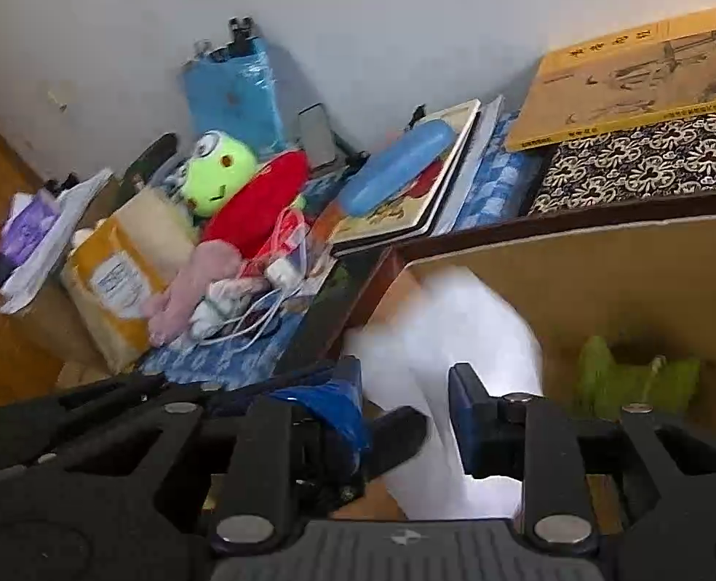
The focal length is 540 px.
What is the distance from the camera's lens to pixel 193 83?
36.33 inches

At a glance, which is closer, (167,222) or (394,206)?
(394,206)

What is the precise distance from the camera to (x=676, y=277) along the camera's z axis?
0.716 feet

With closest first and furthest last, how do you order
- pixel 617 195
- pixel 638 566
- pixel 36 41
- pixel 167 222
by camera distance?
pixel 638 566
pixel 617 195
pixel 167 222
pixel 36 41

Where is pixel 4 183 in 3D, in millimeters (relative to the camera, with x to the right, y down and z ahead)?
(-1598, -429, 2019)

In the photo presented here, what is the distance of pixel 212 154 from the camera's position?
765mm

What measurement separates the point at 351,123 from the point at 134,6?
51.7 centimetres

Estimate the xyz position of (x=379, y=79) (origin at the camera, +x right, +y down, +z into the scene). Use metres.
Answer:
(0.028, -0.311, 0.762)

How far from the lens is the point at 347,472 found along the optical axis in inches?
4.01

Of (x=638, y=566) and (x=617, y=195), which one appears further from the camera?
(x=617, y=195)

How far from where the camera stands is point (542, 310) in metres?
0.287

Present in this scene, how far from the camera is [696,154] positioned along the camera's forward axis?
34.9 centimetres

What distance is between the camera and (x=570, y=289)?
0.866 feet

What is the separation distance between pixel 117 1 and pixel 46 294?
596 mm

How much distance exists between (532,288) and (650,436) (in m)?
0.212

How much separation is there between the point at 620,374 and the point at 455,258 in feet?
0.351

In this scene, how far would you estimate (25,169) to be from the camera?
2.076 metres
